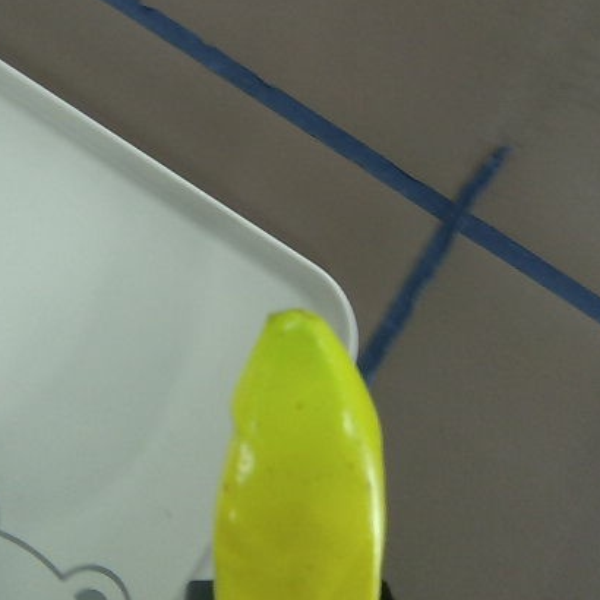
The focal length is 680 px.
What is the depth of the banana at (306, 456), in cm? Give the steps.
Physical size ≈ 3.1 cm
Opposite edges: (227, 456), (381, 456)
Apparent size = 381 - 227 = 154 px
Distance = focal length × physical size / apparent size = 680 × 3.1 / 154 = 13.7 cm
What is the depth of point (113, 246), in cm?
29.0
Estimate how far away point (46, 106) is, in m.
0.293
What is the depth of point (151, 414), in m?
0.283
